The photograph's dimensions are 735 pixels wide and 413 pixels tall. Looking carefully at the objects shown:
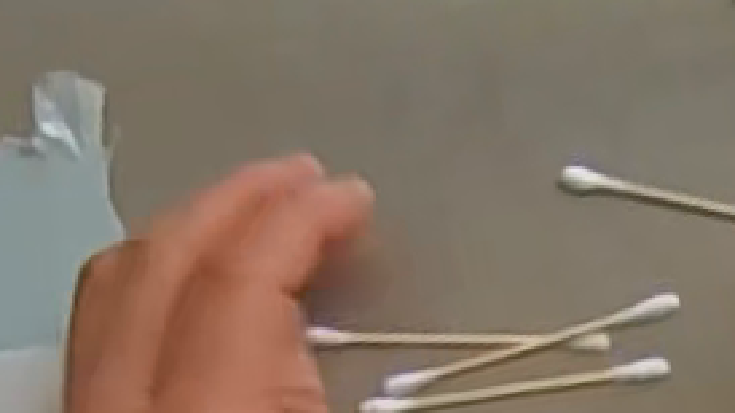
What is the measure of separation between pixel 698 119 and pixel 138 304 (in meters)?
0.149

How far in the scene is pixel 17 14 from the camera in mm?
429

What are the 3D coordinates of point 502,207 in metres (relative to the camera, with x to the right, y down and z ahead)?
(0.033, 0.000, 0.418)

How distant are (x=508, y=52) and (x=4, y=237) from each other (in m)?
0.131

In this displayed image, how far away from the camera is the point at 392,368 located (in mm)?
408

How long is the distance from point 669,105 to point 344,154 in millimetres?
81

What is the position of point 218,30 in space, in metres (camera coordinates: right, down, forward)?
(-0.037, -0.044, 0.430)

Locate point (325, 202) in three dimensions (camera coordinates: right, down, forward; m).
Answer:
(-0.009, -0.001, 0.372)

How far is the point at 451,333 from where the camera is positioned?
0.410m

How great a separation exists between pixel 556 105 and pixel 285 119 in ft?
0.219

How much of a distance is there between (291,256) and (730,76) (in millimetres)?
132

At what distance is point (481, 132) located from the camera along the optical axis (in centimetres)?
42.2

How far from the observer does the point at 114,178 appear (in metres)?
0.423

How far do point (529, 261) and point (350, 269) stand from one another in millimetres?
43

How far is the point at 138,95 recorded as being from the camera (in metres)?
0.427

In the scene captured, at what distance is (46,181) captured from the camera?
16.65 inches

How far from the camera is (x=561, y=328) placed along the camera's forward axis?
0.410 meters

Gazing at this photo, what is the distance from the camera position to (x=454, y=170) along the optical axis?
0.420 metres
